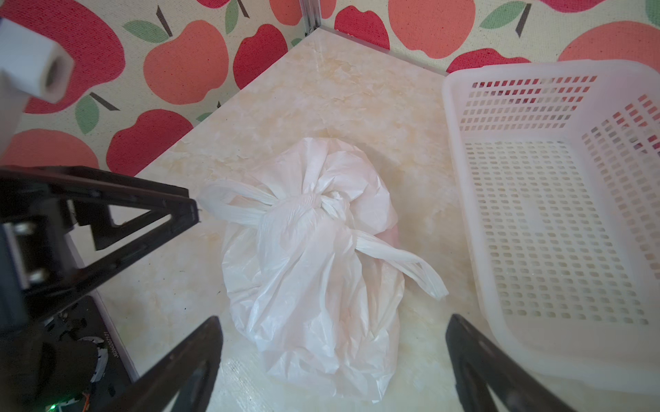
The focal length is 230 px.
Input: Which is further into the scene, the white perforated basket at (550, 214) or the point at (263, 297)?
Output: white perforated basket at (550, 214)
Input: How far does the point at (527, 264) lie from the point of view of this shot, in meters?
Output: 0.308
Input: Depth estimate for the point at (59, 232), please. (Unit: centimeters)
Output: 12.0
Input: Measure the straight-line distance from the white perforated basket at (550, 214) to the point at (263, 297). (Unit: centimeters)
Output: 40.1
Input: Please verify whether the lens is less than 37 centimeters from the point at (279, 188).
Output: yes
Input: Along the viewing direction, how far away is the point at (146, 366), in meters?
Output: 0.313
